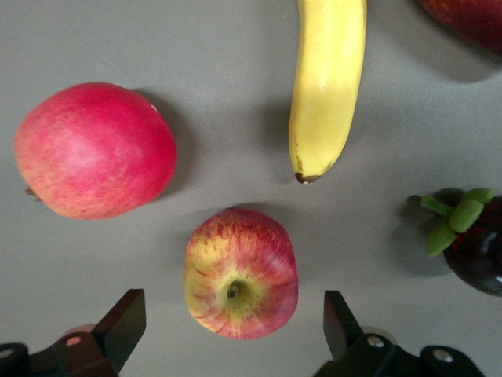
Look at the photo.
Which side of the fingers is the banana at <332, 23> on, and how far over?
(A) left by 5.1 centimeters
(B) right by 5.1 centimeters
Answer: (B) right by 5.1 centimeters
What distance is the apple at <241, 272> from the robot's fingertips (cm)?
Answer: 2.0 centimeters
